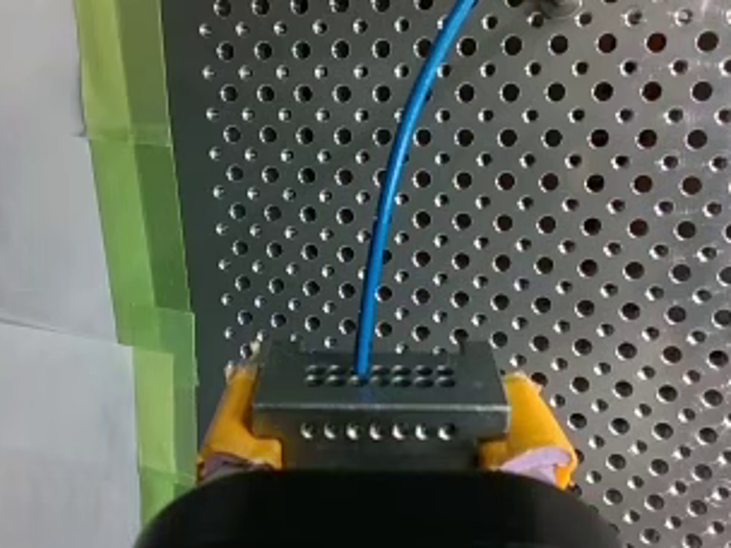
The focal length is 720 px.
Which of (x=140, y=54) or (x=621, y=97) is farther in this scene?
(x=140, y=54)

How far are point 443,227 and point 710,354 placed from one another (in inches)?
5.45

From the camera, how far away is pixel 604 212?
333 mm

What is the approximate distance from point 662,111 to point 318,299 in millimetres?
189

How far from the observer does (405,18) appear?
334 millimetres

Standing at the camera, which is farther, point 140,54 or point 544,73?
point 140,54

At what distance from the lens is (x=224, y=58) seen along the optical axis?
364mm

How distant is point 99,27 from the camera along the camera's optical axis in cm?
37.8

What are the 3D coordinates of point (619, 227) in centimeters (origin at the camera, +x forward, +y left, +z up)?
(33.3, -11.7, 2.2)

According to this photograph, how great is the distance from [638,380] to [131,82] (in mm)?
298

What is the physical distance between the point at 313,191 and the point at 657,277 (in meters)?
0.171

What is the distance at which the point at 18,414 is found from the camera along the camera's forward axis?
0.479 meters

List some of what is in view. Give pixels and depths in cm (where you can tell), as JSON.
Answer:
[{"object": "bench", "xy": [700, 280], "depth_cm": 33.0}, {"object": "connector", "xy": [376, 397]}, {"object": "blue cable", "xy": [385, 210]}]

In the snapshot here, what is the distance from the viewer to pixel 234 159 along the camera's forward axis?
0.377m

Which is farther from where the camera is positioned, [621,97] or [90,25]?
[90,25]

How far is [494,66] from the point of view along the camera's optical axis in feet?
1.081

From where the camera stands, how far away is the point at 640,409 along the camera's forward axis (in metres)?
0.354

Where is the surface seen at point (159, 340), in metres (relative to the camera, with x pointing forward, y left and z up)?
(0.422, 0.120, -0.039)
